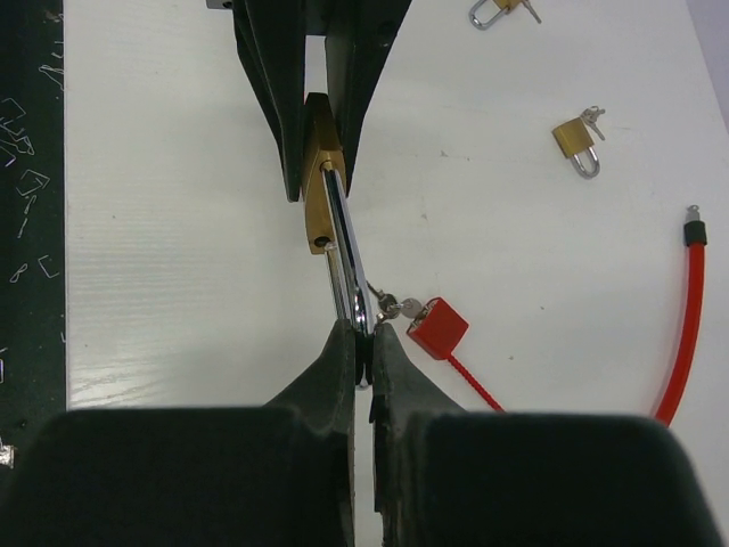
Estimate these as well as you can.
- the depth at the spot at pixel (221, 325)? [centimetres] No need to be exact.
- Around 27 centimetres.
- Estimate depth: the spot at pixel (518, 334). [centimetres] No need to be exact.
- Around 36 centimetres.
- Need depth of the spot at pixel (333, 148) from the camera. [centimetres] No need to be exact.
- Around 17 centimetres.
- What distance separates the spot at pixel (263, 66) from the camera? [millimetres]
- Around 161 millimetres.
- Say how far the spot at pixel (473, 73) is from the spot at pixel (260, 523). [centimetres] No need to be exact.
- Around 44 centimetres.
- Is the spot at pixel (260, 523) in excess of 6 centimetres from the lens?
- No.
